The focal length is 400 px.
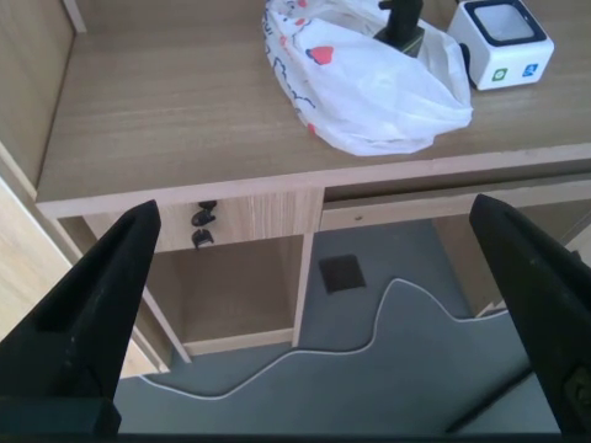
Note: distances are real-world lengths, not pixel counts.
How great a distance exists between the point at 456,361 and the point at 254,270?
561 mm

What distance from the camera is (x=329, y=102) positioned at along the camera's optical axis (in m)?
0.43

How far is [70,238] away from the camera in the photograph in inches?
19.26

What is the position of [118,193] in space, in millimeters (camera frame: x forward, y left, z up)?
(422, 189, 29)

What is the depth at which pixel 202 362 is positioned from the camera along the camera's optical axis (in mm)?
996

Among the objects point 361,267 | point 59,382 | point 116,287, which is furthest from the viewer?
point 361,267

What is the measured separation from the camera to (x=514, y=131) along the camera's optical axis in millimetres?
515

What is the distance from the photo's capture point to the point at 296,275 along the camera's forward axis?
753mm

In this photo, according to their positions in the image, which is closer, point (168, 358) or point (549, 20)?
point (549, 20)

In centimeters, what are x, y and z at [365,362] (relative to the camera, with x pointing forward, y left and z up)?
(102.1, -17.3, -35.6)

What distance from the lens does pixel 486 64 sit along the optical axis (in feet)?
1.72

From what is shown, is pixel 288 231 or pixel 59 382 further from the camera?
pixel 288 231

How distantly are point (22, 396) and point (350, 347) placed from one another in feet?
3.40

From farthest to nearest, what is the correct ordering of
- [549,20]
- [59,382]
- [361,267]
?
[361,267], [549,20], [59,382]

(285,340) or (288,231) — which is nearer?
(288,231)

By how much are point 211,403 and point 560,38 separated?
98.6 cm

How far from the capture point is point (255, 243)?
1.05 meters

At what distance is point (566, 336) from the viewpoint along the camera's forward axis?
0.288ft

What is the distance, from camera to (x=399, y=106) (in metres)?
0.42

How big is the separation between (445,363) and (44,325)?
1095 millimetres

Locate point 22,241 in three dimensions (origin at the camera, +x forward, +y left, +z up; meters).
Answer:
(0.458, 0.322, -0.024)

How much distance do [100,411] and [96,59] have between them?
0.61 metres

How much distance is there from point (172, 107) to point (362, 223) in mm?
299
